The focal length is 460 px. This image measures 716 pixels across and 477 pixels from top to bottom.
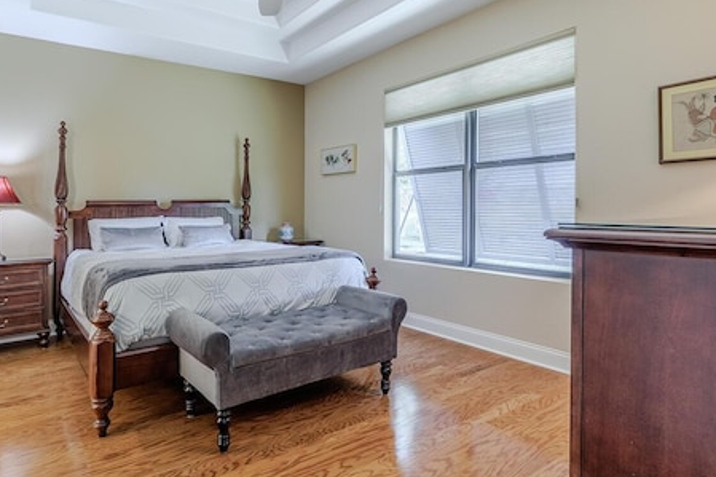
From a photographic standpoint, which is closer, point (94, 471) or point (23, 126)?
point (94, 471)

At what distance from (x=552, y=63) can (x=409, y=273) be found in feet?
7.16

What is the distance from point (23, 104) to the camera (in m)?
3.75

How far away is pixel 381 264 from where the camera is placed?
191 inches

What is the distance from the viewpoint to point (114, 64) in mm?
4250

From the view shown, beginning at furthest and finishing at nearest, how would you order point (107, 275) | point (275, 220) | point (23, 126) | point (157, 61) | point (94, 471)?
1. point (275, 220)
2. point (157, 61)
3. point (23, 126)
4. point (107, 275)
5. point (94, 471)

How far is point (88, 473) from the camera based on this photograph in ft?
6.39

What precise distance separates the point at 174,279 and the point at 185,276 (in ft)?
0.24

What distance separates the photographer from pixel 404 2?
3575 millimetres

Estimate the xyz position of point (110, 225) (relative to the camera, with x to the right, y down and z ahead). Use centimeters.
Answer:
(-223, -12, 386)

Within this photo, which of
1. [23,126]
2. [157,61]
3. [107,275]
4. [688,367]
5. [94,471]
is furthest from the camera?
[157,61]

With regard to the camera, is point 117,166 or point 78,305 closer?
point 78,305

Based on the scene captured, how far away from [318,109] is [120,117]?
7.60ft

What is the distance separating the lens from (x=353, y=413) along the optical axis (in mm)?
2661

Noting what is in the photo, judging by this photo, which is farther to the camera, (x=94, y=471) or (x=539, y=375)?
(x=539, y=375)

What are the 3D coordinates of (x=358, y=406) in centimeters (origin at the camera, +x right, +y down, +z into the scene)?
(-2, 98, 277)

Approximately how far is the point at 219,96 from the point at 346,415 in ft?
12.7

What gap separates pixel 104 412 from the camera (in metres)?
2.26

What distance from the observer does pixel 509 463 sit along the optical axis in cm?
228

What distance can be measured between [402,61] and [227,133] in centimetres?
211

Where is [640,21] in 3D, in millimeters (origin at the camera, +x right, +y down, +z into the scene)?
(1714, -1345, 2990)

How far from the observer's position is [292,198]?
574 cm

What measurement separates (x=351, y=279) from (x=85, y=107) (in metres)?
3.10
